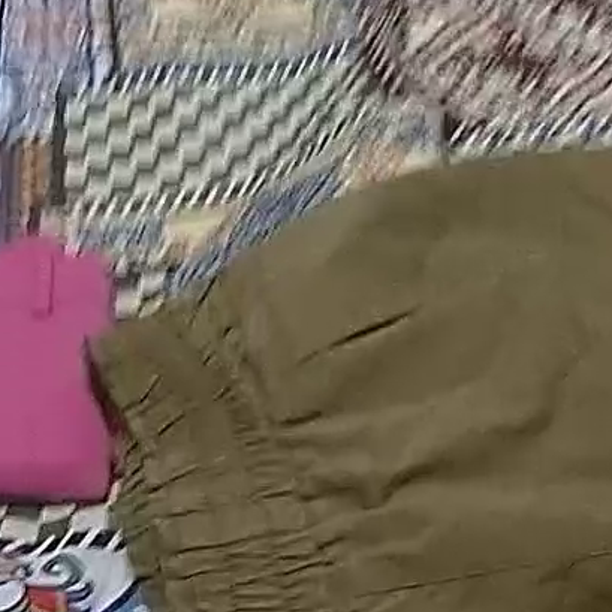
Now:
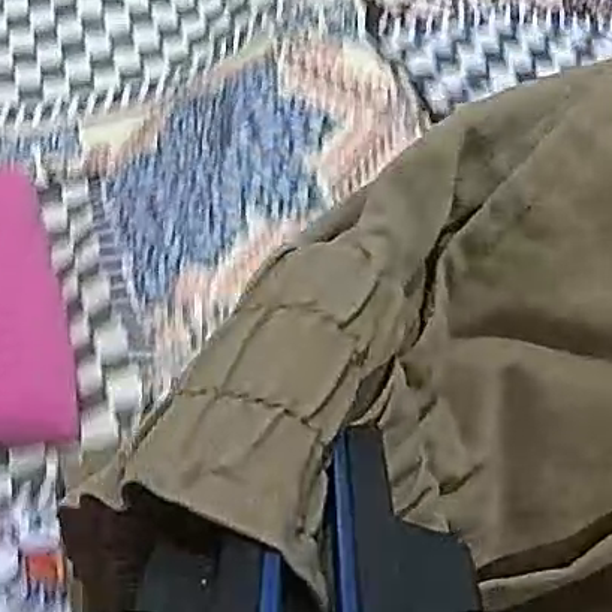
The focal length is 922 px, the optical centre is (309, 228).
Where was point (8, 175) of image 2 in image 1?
[88, 262]
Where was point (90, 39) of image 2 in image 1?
[184, 141]
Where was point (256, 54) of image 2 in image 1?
[330, 160]
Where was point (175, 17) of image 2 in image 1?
[267, 124]
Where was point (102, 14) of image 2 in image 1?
[198, 118]
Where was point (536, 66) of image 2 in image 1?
hidden
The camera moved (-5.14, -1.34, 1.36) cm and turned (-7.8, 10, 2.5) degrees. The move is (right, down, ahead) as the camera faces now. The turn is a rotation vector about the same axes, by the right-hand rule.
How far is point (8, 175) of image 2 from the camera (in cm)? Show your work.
In image 1: (88, 262)
Lens distortion: too large to triangulate
Depth ≈ 42.4 cm
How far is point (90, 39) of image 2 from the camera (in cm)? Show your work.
In image 1: (184, 141)
Lens distortion: too large to triangulate
Depth ≈ 52.8 cm
